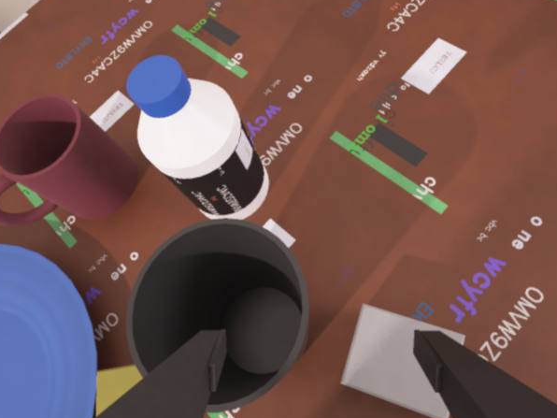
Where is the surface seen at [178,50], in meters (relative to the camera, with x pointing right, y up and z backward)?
(-0.096, 0.152, -0.398)

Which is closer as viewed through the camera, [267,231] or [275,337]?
[267,231]

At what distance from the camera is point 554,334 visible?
248mm

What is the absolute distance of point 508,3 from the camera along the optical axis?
34.3 centimetres

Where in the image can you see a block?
(392, 362)

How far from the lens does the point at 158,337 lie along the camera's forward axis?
21.4 centimetres

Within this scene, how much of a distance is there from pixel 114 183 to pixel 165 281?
0.443 feet

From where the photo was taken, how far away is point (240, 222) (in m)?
0.21

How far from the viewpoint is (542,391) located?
23.8cm

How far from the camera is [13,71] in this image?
0.43m

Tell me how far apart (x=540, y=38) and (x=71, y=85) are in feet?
1.37

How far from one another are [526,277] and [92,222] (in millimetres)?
325

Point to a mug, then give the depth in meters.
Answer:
(71, 180), 0.291 meters

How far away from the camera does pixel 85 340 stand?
28.6cm

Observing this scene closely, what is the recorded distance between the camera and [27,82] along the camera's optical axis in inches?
16.65

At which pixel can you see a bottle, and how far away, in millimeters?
[197, 139], 229 millimeters

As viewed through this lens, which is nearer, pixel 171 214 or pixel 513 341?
pixel 513 341

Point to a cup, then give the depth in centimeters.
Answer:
[228,295], 28.1 centimeters

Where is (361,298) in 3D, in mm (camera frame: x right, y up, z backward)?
(55, -61, -278)

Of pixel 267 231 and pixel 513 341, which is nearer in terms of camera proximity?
pixel 267 231

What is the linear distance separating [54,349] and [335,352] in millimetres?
203
